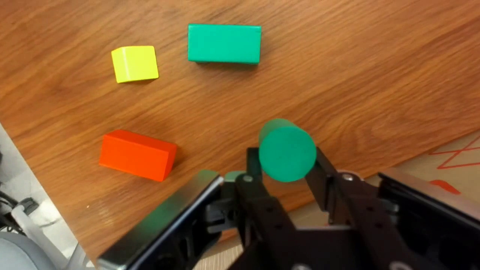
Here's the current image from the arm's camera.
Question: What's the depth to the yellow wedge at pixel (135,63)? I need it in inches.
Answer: 9.6 inches.

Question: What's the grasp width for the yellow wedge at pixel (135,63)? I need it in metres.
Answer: 0.039 metres.

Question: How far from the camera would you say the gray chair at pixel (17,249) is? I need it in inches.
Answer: 27.9 inches.

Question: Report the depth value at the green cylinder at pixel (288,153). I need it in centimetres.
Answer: 14.8 centimetres.

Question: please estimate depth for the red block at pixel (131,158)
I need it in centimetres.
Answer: 24.3 centimetres.

